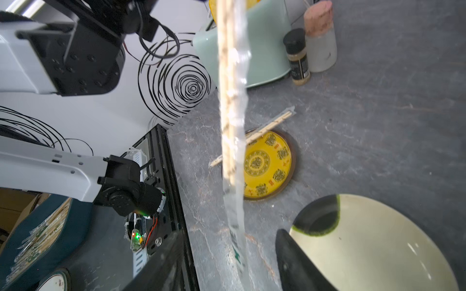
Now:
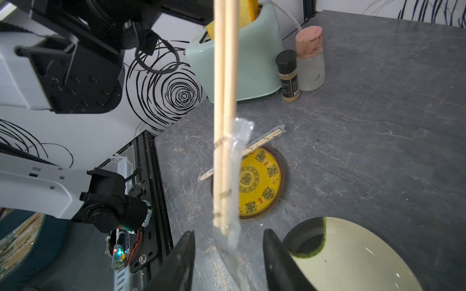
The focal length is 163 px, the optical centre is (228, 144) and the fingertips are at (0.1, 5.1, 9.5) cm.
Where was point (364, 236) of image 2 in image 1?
[382, 212]
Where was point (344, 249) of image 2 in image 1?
[360, 226]
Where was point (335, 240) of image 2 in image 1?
[350, 217]
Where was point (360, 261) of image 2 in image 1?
[377, 238]
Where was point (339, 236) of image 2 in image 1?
[355, 212]
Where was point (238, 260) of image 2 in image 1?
[249, 241]
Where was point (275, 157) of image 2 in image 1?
[285, 140]
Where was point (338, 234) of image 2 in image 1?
[354, 210]
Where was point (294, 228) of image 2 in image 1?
[306, 207]
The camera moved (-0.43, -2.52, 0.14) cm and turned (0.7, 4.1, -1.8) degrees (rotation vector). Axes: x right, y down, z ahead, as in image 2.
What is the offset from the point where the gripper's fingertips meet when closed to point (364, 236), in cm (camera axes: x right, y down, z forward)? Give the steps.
Match in image 1: (382, 212)
Lens distortion: small, but non-square pixels can throw off triangulation
Depth by eye ≈ 20.9 cm
Right of the camera ≈ 17.5 cm
Down from the camera ≈ 11.1 cm
Offset = (right, down, depth) − fingertips = (17.5, 11.1, 20.9) − (0.1, 5.1, 9.5) = (17.4, 6.0, 11.4) cm
If I closed now, would that point be between the fingertips? no
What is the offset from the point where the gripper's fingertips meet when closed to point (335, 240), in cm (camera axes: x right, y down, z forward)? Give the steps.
Match in image 1: (350, 217)
Lens distortion: small, but non-square pixels can throw off triangulation
Depth by eye ≈ 22.5 cm
Right of the camera ≈ 14.9 cm
Down from the camera ≈ 12.4 cm
Offset = (right, down, depth) − fingertips = (14.9, 12.4, 22.5) − (0.1, 5.1, 9.5) = (14.8, 7.3, 13.0) cm
If I closed now, would that point be between the fingertips? no
